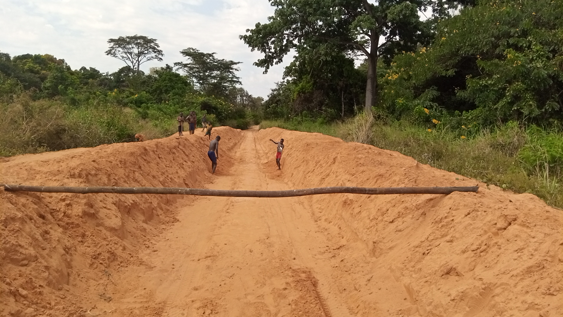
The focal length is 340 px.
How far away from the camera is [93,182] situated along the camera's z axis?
6.22 m

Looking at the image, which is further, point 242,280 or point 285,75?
point 285,75

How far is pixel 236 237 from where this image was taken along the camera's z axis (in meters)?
6.30

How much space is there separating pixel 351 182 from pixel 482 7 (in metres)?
11.2

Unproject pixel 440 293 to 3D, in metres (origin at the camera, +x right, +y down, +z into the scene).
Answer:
(1.72, 1.46, 3.68)

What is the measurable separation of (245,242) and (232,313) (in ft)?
6.64

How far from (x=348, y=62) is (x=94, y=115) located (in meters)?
16.0

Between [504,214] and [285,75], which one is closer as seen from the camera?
[504,214]

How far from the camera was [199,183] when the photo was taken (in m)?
11.3

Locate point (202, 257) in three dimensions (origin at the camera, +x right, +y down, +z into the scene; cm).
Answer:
(-128, 159, 550)

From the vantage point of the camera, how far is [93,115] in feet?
47.5

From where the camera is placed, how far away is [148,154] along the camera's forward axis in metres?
9.45

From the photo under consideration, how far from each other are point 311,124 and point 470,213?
20.7 meters

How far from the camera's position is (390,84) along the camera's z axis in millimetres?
17297

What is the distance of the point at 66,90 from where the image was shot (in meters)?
26.5

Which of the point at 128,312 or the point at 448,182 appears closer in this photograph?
the point at 128,312

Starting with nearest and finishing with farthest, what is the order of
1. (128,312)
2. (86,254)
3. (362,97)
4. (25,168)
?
(128,312) < (86,254) < (25,168) < (362,97)

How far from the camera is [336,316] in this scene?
4.07 meters

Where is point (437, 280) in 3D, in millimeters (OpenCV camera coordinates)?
(1788, 1389, 3895)

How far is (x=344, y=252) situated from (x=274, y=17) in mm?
16771

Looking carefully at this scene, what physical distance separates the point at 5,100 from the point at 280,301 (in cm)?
1424

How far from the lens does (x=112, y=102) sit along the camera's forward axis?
26609 millimetres

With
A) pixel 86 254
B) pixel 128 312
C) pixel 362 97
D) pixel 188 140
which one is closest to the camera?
pixel 128 312
